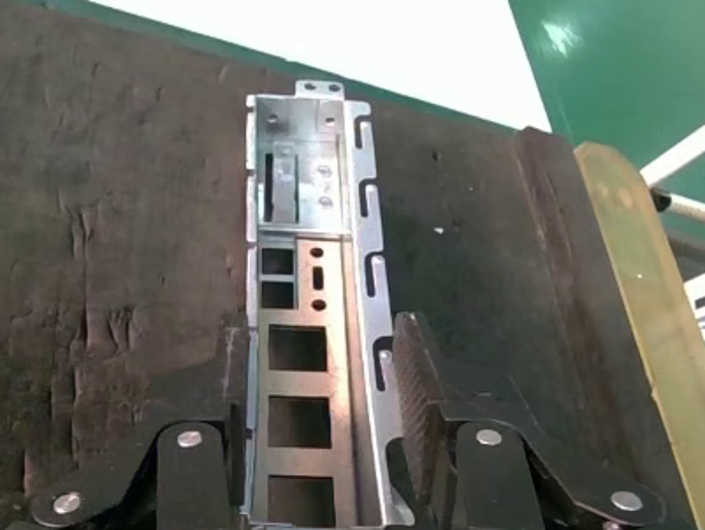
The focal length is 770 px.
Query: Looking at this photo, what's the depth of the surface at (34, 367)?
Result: About 177 mm.
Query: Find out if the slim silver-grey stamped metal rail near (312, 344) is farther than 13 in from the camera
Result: No
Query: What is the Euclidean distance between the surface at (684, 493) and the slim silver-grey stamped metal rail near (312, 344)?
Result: ~167 mm
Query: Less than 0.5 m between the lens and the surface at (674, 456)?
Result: Yes
